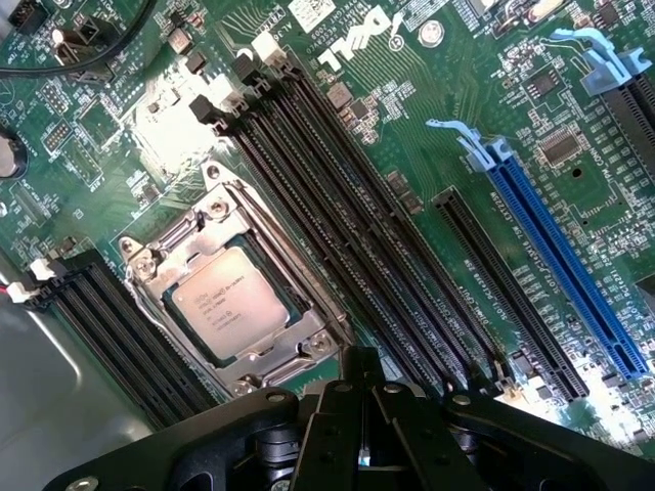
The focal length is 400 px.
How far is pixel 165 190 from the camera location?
0.17 metres

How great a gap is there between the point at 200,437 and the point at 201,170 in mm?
109

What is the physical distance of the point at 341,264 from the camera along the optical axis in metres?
0.16

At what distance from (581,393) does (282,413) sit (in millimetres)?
113

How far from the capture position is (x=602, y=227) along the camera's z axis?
0.14 metres

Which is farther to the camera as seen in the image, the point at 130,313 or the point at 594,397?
the point at 130,313

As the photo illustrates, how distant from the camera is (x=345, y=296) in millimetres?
160

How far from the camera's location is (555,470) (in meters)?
0.08

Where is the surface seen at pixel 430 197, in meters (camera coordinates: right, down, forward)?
(0.038, -0.019, 0.148)

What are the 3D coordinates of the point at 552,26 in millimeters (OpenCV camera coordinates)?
(70, -70, 124)

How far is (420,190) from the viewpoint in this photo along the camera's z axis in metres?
0.15

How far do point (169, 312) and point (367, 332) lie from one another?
3.50 inches

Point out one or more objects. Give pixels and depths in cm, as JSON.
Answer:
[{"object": "cpu", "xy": [226, 301], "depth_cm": 16.8}, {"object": "green motherboard", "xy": [409, 122], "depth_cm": 14.1}]

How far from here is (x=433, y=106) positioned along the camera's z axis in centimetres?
13.8

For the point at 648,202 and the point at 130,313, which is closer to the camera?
the point at 648,202

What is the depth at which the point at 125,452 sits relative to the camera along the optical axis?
0.260 ft

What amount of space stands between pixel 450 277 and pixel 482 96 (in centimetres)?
6.5

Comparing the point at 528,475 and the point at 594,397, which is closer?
the point at 528,475
